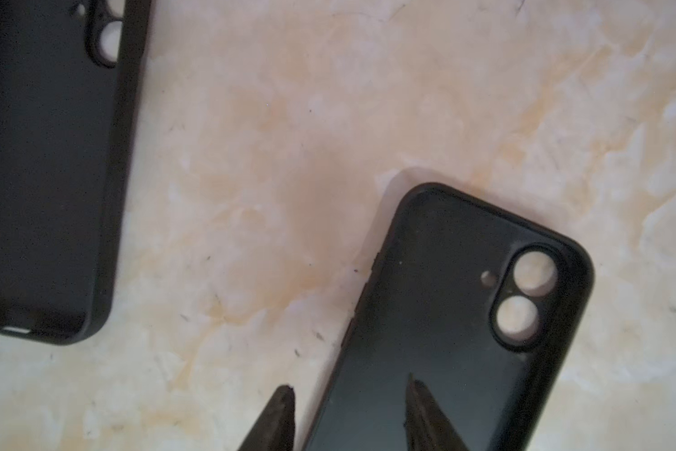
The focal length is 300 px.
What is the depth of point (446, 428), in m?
0.074
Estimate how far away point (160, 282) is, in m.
0.126
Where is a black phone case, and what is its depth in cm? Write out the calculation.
Location: (421, 327)
Edges: (344, 339), (537, 418)
Size in pixels = √((537 − 344)² + (418 − 339)²) = 209 px
Physical size ≈ 7.8 cm
Depth = focal length × physical size ÷ size in pixels = 300 × 7.8 ÷ 209 = 11.2 cm
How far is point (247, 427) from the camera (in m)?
0.124
